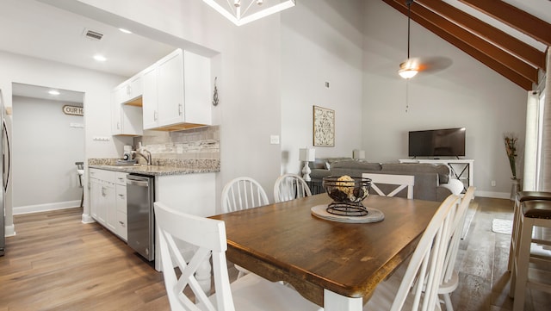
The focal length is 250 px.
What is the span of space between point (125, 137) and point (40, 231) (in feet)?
6.18

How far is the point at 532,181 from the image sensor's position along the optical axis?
3938mm

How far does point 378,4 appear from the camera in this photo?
673 cm

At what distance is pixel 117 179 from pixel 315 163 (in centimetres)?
314

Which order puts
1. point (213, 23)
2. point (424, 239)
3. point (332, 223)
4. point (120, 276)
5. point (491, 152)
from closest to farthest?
1. point (424, 239)
2. point (332, 223)
3. point (120, 276)
4. point (213, 23)
5. point (491, 152)

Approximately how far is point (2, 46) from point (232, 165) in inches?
141

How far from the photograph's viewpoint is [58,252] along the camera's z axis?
278 cm

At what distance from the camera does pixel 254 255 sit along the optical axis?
0.86 metres

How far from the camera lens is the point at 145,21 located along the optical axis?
2051 mm

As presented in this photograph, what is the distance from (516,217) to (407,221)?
60.4 inches

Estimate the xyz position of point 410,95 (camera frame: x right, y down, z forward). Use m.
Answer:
(3.46, -1.55, 6.43)

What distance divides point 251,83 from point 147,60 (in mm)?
2124

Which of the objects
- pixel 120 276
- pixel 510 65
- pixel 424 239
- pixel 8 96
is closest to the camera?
pixel 424 239

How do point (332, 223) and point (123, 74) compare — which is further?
point (123, 74)

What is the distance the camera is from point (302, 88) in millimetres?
4477

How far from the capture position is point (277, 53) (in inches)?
121

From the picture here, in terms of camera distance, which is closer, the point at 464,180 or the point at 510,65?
the point at 510,65

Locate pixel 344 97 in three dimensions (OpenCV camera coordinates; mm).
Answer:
(1682, -1400, 6074)

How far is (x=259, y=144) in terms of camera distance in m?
2.94

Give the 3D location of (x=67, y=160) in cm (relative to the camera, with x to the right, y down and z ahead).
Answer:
(-433, 11, 521)

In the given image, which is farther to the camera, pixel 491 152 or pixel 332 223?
pixel 491 152

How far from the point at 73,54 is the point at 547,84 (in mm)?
5866

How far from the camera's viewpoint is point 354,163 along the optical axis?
3.49 meters
